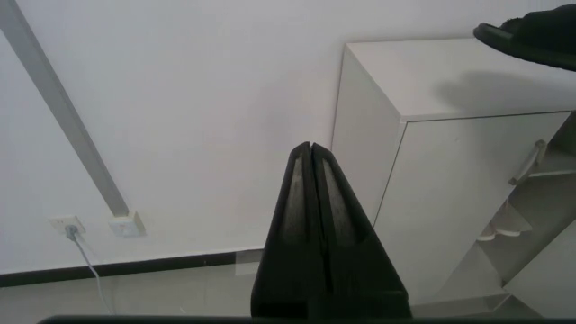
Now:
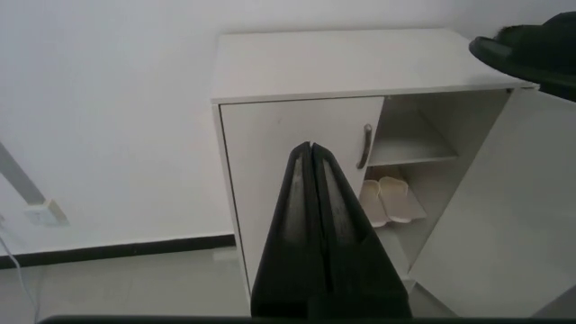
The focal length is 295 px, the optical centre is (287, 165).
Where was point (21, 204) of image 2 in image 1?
[105, 216]
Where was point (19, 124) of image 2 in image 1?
[121, 136]
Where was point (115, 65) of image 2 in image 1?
[231, 74]
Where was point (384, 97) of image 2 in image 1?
[570, 113]
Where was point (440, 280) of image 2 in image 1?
[548, 296]
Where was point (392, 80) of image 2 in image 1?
out of view
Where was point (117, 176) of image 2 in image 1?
[206, 188]
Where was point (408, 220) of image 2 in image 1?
[517, 234]
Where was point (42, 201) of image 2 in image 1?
[127, 213]
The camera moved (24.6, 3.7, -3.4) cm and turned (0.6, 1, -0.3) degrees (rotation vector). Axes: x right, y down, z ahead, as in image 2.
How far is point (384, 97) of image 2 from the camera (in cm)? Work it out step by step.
Same point in image 1: (570, 113)
Lens distortion: small
Without the rotation = (570, 113) rotated by (-0.6, -1, 0.3) degrees = (560, 118)
Parallax in x = 560 - 384 = 176 px
Pixels from centre = 560 - 287 = 273 px
Depth = (focal length × move right - pixels from centre × move ahead) / parallax = (295 × 24.6 - 273 × (-3.4)) / 176 = (7257 - (-928.2)) / 176 = 8185.2 / 176 = 46.5 cm
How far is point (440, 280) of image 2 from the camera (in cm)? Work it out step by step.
Same point in image 1: (548, 296)
Lens distortion: small
Without the rotation = (548, 296) rotated by (-0.6, -1, 0.3) degrees = (539, 299)
Parallax in x = 539 - 440 = 99 px
Pixels from centre = 539 - 287 = 252 px
Depth = (focal length × move right - pixels from centre × move ahead) / parallax = (295 × 24.6 - 252 × (-3.4)) / 99 = (7257 - (-856.8)) / 99 = 8113.8 / 99 = 82.0 cm
